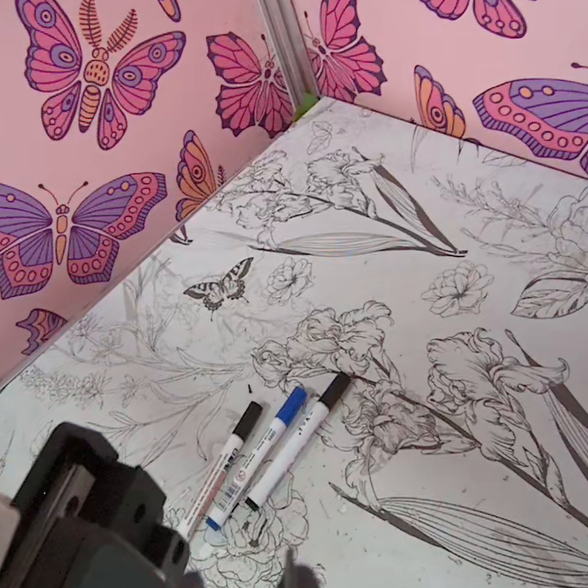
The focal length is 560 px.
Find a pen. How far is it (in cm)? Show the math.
Location: (258, 451)
Opposite edges: (209, 525), (301, 387)
Size in the image = √((301 - 209)² + (525 - 387)²) = 166 px
True size ≈ 13.6 cm
Depth = focal length · true size / size in the image = 560 · 13.6 / 166 = 45.9 cm
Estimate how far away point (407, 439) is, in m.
0.460
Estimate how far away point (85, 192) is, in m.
0.740
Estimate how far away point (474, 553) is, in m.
0.393
